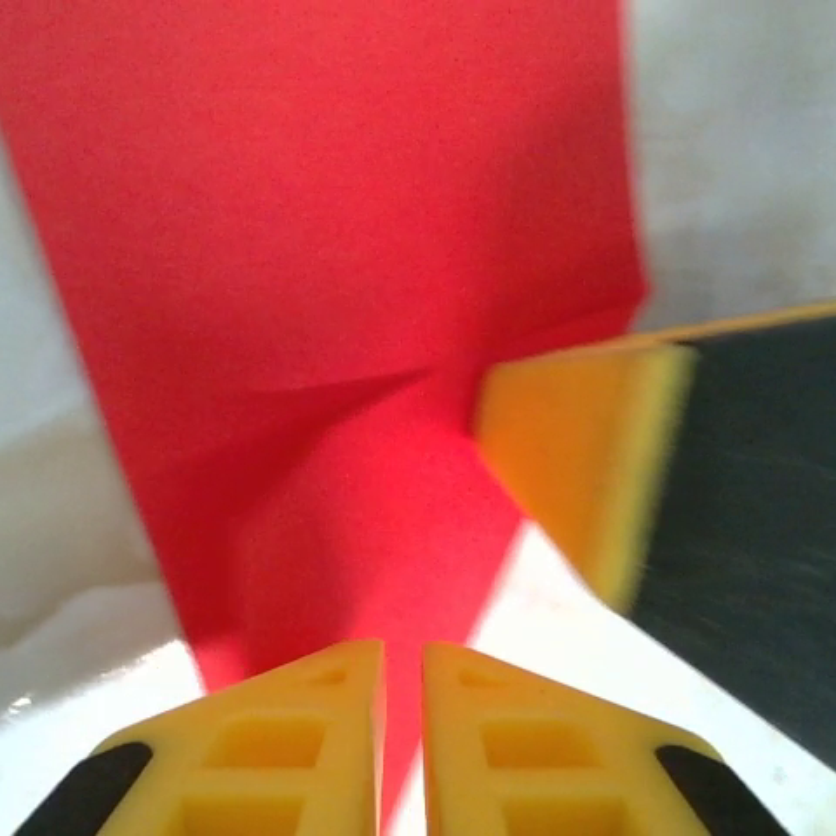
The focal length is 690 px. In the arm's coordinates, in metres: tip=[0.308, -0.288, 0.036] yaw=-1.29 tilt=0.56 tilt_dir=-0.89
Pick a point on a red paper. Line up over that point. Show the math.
Red paper: pixel (309, 209)
Spot straight below the gripper: (337, 604)
Error right in the image: about -0.004 m
Error up in the image: about 0.063 m
Image right, in the arm's axes = (cos(yaw), sin(yaw)) = (cos(-1.29), sin(-1.29)) = (0.277, -0.961)
Image up, in the arm's axes = (-sin(yaw), cos(yaw)) = (0.961, 0.277)
Move = error right * image right + error up * image up = -0.004 * (0.277, -0.961) + 0.063 * (0.961, 0.277) = (0.059, 0.021) m
Target = tip + move = (0.308, -0.288) + (0.059, 0.021) = (0.367, -0.267) m
Distance to move = sqrt(0.059^2 + 0.021^2) = 0.063 m
Lined up to begin with (within 0.02 m)? 0.063 >= 0.02, so no
